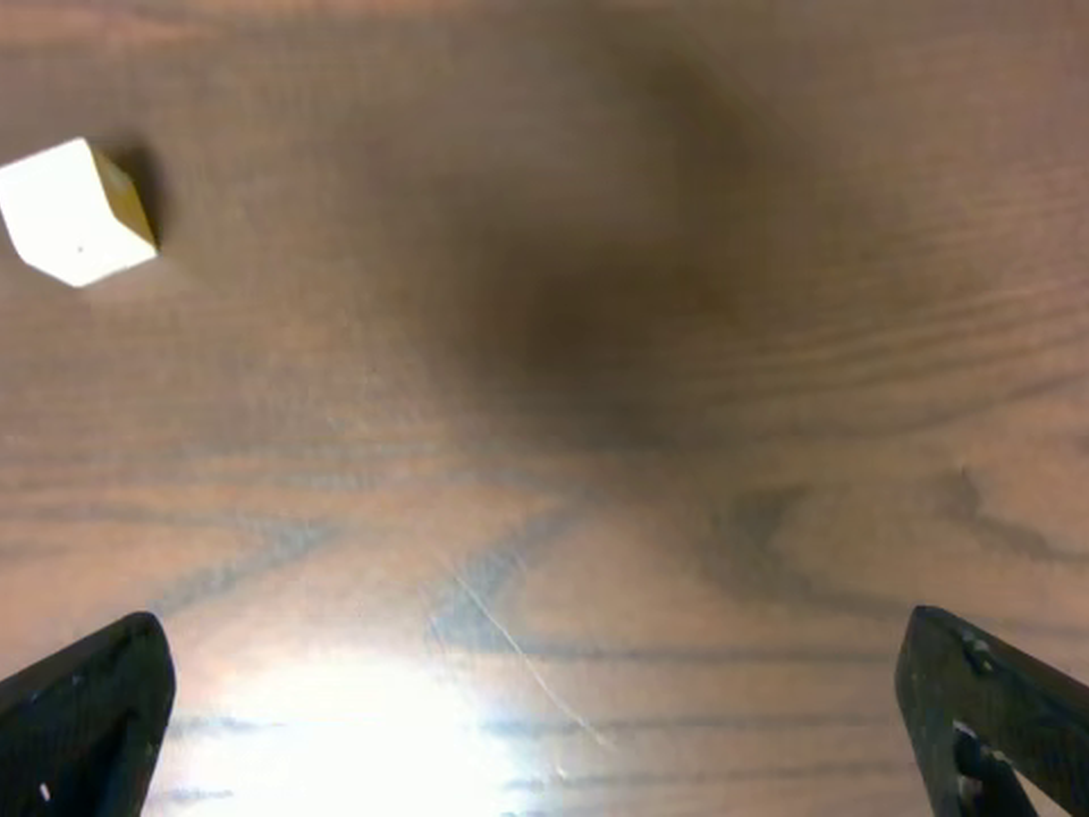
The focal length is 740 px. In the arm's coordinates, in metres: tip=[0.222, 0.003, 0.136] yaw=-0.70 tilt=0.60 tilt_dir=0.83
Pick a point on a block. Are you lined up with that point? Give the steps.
Block: at (69, 203)
Going straight down, the gripper lands at: (508, 588)
Gap right in the picture ≈ -0.134 m
Gap up in the picture ≈ 0.116 m
Picture right, in the arm's axes = (cos(yaw), sin(yaw)) = (cos(-0.70), sin(-0.70)) = (0.765, -0.644)
Picture up, in the arm's axes = (-sin(yaw), cos(yaw)) = (0.644, 0.765)
Move = gap right · picture right + gap up · picture up = -0.134 · (0.765, -0.644) + 0.116 · (0.644, 0.765) = (-0.028, 0.175) m
Target = tip + move = (0.222, 0.003) + (-0.028, 0.175) = (0.194, 0.178) m
Distance to move = √((-0.028)² + 0.175²) = 0.177 m
Lined up (within 0.02 m)? 0.177 ≥ 0.02, so no
